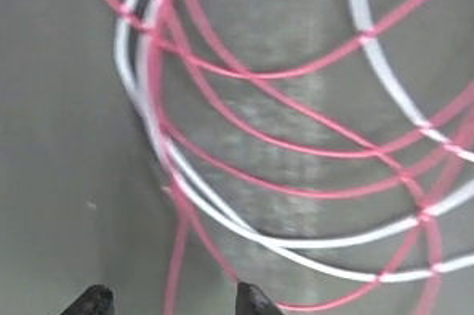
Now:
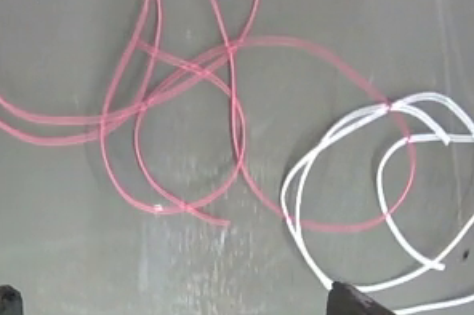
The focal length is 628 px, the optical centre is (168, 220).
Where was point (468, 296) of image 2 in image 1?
out of view
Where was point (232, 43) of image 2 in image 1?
out of view
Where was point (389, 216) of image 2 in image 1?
[385, 75]
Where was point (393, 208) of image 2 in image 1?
[391, 57]
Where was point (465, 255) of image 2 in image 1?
out of view
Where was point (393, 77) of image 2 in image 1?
out of view
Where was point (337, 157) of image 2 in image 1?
out of view
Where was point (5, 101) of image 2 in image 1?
out of view
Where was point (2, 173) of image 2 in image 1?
out of view
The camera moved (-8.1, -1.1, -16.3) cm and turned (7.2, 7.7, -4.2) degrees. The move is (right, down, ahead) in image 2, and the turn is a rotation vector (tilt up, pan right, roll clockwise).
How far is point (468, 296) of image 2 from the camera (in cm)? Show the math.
Same point in image 1: out of view, so can't triangulate
Estimated depth: about 35.0 cm
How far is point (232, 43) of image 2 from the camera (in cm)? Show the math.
Same point in image 1: out of view, so can't triangulate
Estimated depth: about 28.2 cm
